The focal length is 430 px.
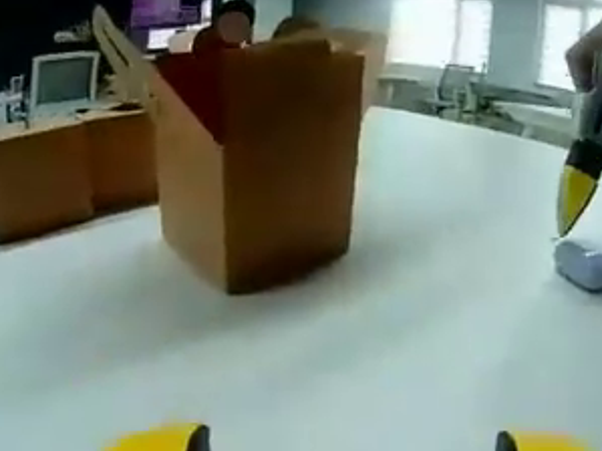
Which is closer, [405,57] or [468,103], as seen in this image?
[468,103]

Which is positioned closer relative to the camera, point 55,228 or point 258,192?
point 258,192

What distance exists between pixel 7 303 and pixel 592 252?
376mm

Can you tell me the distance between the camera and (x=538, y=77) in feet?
12.872

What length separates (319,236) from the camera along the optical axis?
10.39 inches

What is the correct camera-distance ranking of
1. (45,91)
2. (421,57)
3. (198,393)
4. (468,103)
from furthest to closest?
(421,57), (468,103), (45,91), (198,393)

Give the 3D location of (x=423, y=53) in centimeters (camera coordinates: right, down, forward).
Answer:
(150.6, -218.5, 489.8)

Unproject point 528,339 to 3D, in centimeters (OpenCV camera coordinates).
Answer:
(11.8, 5.9, 19.4)

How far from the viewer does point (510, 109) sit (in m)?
2.147

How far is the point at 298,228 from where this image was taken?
0.824 ft

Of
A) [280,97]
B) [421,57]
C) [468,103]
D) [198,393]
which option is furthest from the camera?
[421,57]

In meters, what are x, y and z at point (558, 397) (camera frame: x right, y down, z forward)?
(0.112, 0.076, 0.152)

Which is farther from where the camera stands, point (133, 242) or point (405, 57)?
point (405, 57)

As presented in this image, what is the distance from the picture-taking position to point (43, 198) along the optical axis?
0.298 metres

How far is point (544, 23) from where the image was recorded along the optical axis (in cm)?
369.4

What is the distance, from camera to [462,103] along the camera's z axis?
4377 millimetres

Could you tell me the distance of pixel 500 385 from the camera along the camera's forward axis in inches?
6.46

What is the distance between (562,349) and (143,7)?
339.3 centimetres

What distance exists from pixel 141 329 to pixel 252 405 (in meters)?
0.077

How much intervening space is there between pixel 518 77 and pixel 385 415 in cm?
491.4

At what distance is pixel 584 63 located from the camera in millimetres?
229

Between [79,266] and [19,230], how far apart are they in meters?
0.091

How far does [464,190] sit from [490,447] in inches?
13.46
